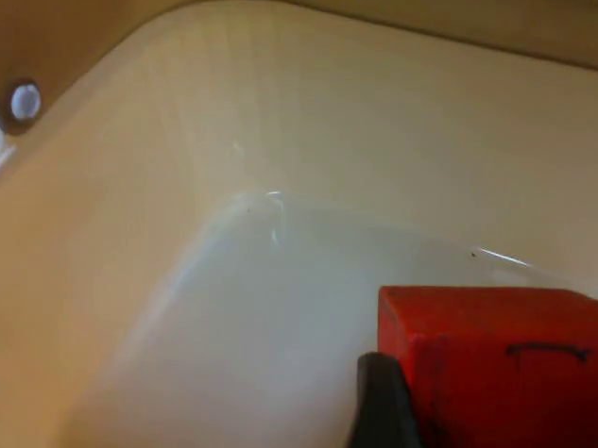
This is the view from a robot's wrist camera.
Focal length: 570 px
What's the distance to the small hinge stud at <25, 102> from the camera position? Report lengths in cm. A rough figure will do.
Answer:
20 centimetres.
Can you tell me whether the box floor at <265, 312> or the red block at <488, 366> is closer to the camera?
Answer:
The red block.
distance from the small hinge stud at <25, 102> to the spot at pixel <247, 403>? Report lengths in cm. A rough figure will do.
Answer:
16 centimetres.
How far into the scene is the spot at pixel <582, 390>, counting from the camera? Report lengths in cm. A rough figure will do.
Answer:
10 centimetres.
What distance is the spot at pixel <98, 72> from the camera at? Report lengths in cm. A rough figure will do.
Answer:
24 centimetres.
Nearer to camera: the spot at pixel <247, 403>, or the spot at pixel <243, 158>?
Answer:
The spot at pixel <247, 403>.
Work out how far the spot at pixel <349, 207> is from the camera's viewpoint. Report lengths in cm. A rough figure will do.
Answer:
35 centimetres.
Please give distance of the red block at <488, 366> from the box floor at <265, 312>. Report lengths in cm. A rough figure will do.
Answer:
21 centimetres.
